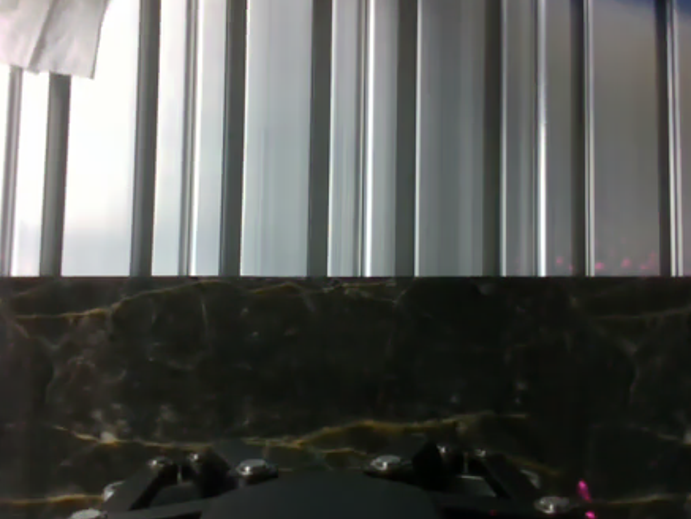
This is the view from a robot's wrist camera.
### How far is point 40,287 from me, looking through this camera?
31.7 cm.

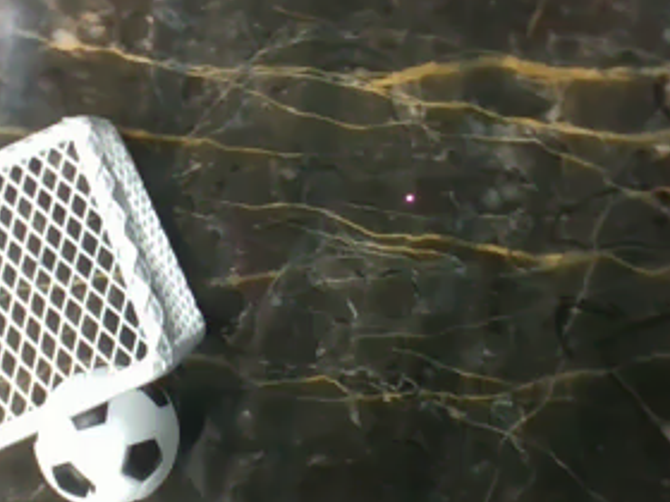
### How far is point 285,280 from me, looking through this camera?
27.8 cm.

